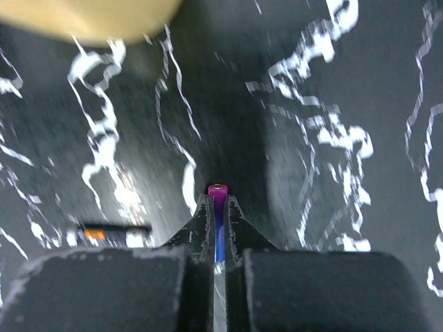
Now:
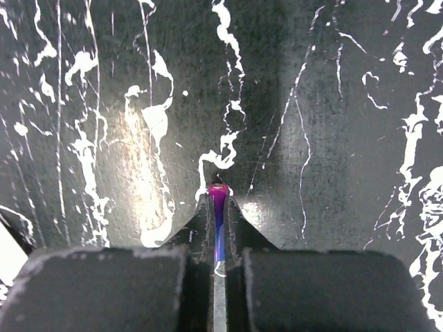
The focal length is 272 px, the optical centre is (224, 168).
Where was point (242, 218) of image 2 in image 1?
on the gripper
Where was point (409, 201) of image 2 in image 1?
out of view
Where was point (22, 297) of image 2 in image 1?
on the gripper
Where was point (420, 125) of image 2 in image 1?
out of view
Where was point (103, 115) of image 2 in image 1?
out of view
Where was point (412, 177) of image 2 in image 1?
out of view
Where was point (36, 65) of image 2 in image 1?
out of view
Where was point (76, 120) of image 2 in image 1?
out of view
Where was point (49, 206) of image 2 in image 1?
out of view
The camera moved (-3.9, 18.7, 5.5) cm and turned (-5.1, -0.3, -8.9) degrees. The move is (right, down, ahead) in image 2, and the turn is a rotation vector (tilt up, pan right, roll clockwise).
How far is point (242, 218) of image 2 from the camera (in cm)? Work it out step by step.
Match in image 1: it moves with the camera, so can't triangulate
Depth ≈ 11.0 cm
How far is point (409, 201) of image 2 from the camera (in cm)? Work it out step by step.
Match in image 1: out of view, so can't triangulate
Depth ≈ 16.4 cm
